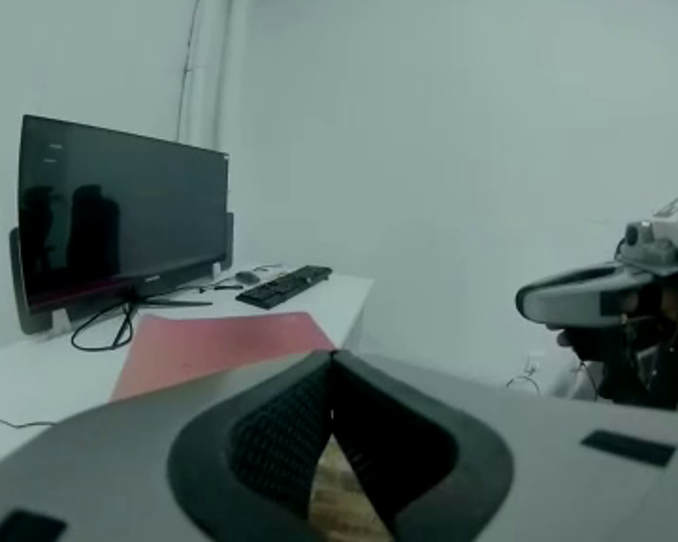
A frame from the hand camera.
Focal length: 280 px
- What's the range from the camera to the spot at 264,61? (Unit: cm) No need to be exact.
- About 107 cm.
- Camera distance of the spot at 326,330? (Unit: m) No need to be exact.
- Around 0.75 m.
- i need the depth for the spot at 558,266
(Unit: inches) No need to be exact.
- That's 43 in.
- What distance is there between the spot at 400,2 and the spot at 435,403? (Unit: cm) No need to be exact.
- Just about 147 cm.
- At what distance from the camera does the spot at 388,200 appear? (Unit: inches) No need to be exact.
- Estimated at 45 in.
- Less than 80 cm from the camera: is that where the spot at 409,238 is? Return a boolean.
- False
